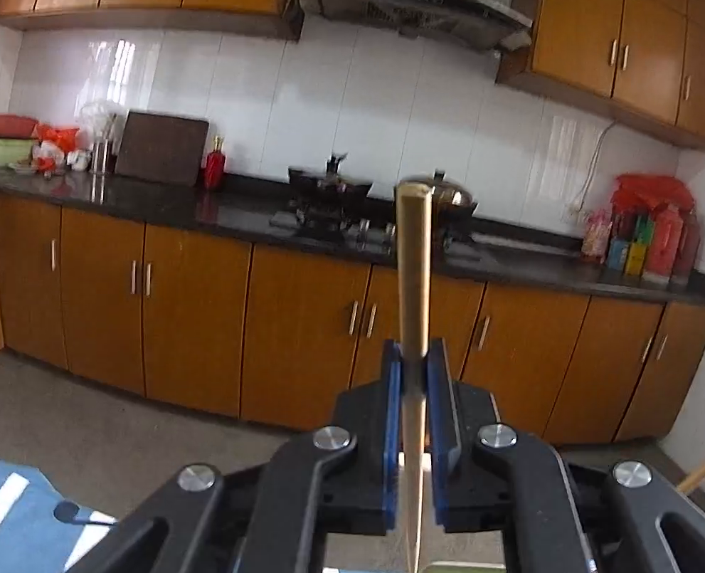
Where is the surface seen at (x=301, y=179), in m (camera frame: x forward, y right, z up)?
(1.477, -0.182, 0.367)

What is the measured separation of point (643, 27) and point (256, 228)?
5.625ft

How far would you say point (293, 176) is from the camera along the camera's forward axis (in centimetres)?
150.4

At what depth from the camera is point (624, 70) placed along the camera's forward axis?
132.6 cm

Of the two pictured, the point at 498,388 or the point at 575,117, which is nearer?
the point at 498,388

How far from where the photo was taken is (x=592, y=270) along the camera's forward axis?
1642 mm

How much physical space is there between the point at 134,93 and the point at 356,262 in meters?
1.372

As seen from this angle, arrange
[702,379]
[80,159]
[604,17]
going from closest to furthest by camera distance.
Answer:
[604,17] → [702,379] → [80,159]

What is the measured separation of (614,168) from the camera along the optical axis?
5.907ft

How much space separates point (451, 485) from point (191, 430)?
5.330ft

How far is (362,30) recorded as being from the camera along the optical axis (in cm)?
164.4

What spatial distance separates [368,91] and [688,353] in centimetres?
181.7

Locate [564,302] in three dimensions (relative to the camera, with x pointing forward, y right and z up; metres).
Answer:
(1.398, 0.734, -0.068)

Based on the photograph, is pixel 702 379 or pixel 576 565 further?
pixel 702 379

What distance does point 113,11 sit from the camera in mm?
1308

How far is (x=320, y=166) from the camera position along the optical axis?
1816 mm

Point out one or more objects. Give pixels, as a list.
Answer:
- dark spoon-like handle (66,512)

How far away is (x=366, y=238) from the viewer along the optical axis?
1434 millimetres
